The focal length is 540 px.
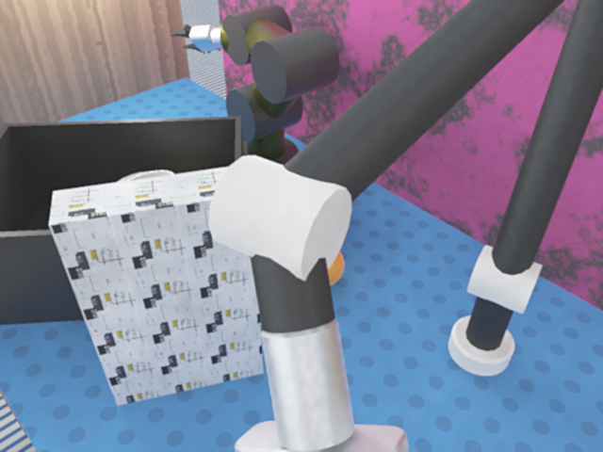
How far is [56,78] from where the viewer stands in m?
1.21

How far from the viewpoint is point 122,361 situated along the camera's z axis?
0.65m

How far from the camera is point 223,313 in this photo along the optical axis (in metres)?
0.64

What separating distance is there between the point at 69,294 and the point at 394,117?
59.7cm

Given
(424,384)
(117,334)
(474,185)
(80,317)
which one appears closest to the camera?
(117,334)

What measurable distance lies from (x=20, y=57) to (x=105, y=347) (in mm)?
804

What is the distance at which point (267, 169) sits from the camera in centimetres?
33.9

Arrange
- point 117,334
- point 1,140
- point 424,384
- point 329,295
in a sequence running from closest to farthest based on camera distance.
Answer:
point 329,295 → point 117,334 → point 424,384 → point 1,140

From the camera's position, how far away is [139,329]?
0.62 m

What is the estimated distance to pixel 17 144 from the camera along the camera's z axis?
0.93 metres

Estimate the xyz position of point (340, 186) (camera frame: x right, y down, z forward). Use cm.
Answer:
(2.4, -2.4, 33.6)

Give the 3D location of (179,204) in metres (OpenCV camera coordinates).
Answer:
(-0.119, -0.021, 0.529)

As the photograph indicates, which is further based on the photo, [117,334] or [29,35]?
[29,35]

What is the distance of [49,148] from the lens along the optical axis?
0.94 meters

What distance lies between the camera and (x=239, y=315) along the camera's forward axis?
2.141ft

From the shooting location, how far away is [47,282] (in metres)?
0.75

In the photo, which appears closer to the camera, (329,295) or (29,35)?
(329,295)

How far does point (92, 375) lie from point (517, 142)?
79.3 centimetres

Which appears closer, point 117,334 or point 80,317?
point 117,334

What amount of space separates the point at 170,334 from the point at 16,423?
1384 mm

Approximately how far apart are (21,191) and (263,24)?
0.54 metres

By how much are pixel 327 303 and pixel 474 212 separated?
2.768 feet

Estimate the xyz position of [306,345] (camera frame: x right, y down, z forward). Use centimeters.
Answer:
(0.3, 7.3, 33.1)
